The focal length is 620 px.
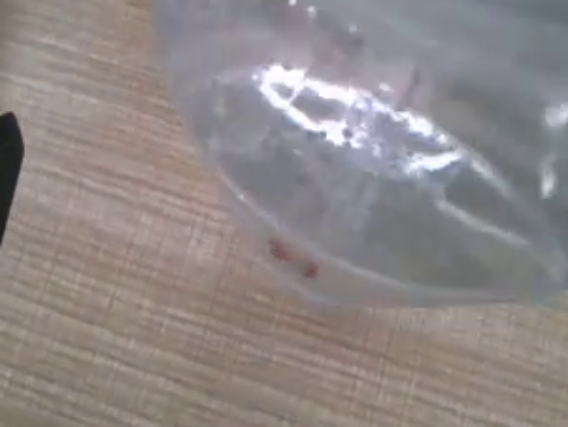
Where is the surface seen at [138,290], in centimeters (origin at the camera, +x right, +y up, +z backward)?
(-4.5, -2.4, -19.1)

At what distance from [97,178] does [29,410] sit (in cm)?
7.4

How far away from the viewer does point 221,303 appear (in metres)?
0.192

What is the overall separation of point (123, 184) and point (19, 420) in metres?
0.078

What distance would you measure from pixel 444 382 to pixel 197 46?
0.130 metres

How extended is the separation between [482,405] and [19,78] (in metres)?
0.179

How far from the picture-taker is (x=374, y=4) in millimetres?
202

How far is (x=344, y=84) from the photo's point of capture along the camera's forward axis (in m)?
0.196

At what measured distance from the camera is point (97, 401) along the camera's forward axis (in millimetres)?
184

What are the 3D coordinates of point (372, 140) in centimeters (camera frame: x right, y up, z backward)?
(2.7, 2.3, -19.1)

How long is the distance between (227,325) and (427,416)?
0.208 feet

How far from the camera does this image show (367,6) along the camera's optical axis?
20.2 centimetres

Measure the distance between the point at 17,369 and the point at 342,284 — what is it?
10.3 centimetres

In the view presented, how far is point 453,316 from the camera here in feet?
0.641

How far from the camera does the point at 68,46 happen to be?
0.204m

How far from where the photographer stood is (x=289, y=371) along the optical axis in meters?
0.190

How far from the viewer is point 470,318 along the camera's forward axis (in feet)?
0.641

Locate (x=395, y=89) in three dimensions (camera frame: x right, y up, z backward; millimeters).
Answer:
(34, 39, -196)
